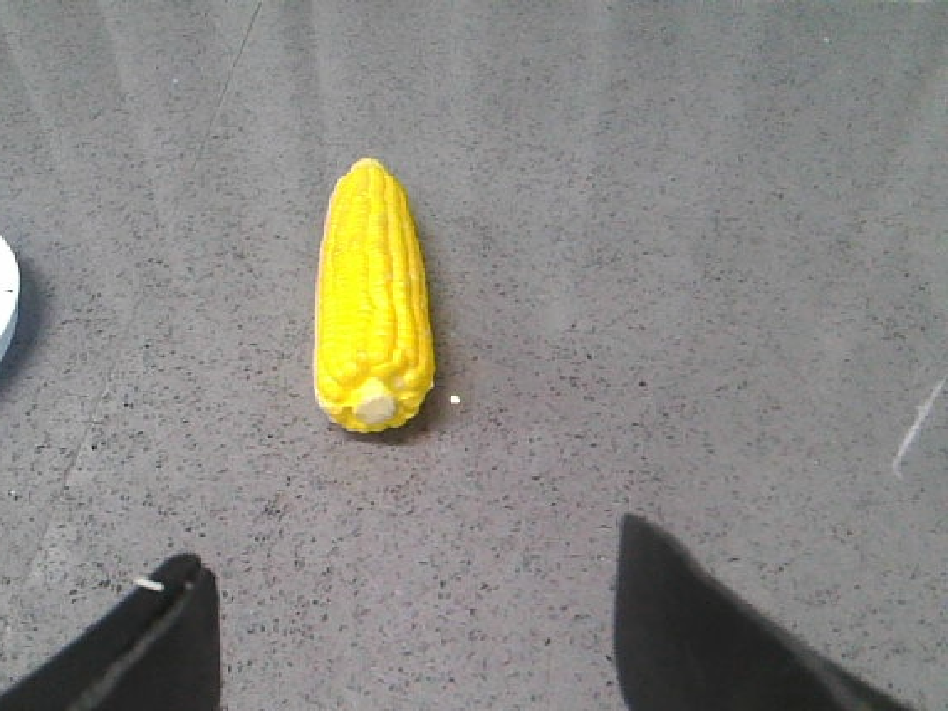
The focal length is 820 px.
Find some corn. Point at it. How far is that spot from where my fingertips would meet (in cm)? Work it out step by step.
Where the fingertips would meet: at (426, 609), depth ≈ 11.7 cm
Corn: at (371, 326), depth ≈ 32.1 cm
Forward = object depth - fingertip depth = 32.1 - 11.7 = 20.4 cm
Right of the fingertips ≈ -1.6 cm
Down from the fingertips ≈ -5.4 cm
Straight-line distance = √(forward² + right² + down²) = √(20.4² + (-1.6)² + (-5.4)²) = 21.2 cm
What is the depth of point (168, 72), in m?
0.572
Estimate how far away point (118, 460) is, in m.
0.338
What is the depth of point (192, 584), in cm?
10.2
